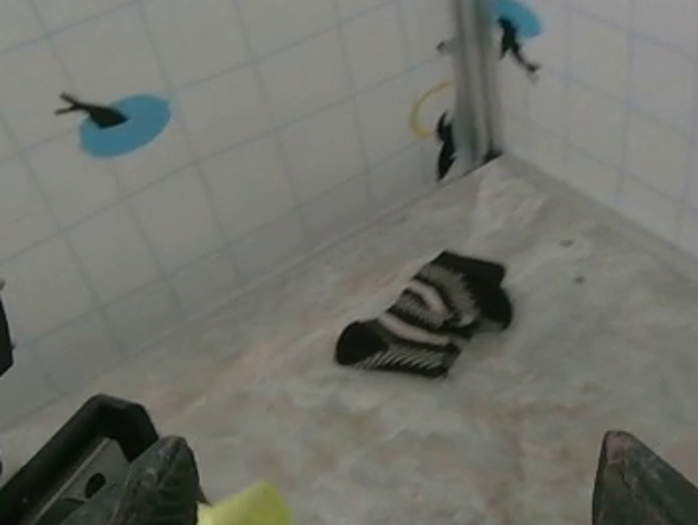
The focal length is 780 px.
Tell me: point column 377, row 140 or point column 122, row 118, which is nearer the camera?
point column 122, row 118
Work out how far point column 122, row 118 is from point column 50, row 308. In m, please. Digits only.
0.191
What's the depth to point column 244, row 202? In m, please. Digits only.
0.793
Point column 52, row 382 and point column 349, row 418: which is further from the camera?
point column 52, row 382
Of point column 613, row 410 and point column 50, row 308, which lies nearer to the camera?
point column 613, row 410
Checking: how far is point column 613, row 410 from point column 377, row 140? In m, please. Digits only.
0.388
